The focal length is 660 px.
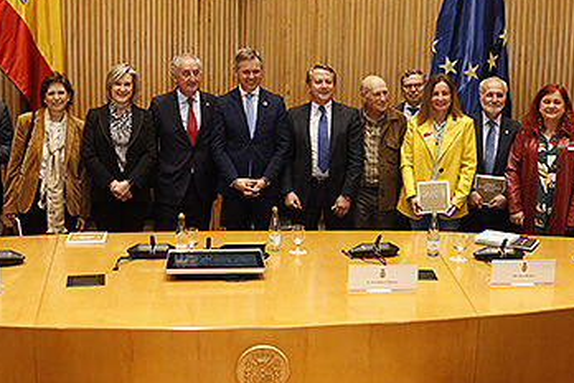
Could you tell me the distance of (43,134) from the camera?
12.9 ft

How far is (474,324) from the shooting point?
7.31 ft

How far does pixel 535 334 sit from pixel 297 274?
895mm

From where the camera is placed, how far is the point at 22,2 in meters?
4.56

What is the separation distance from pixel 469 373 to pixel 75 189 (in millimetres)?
2664

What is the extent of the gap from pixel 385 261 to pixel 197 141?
1.72 metres

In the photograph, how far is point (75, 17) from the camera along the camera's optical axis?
4954mm

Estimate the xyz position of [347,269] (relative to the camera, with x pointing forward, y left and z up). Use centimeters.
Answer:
(273, -25, -32)

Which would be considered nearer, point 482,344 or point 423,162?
point 482,344

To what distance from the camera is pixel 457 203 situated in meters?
3.83

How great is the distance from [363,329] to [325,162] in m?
2.09

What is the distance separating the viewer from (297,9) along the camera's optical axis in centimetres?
510

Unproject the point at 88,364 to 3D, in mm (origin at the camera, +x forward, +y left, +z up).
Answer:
(2079, 608, -525)

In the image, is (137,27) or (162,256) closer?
(162,256)

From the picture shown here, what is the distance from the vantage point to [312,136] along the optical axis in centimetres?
412

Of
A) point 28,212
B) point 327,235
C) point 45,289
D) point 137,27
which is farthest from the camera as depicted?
point 137,27

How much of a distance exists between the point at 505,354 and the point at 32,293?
1666mm

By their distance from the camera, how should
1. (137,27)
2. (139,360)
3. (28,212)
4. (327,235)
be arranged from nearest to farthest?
(139,360) < (327,235) < (28,212) < (137,27)

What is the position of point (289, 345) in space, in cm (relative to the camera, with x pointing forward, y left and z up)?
(211, -1, -48)

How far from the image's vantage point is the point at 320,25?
201 inches

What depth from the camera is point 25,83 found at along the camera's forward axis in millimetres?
4618

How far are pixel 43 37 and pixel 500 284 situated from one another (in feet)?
11.8

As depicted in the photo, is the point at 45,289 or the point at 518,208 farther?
the point at 518,208
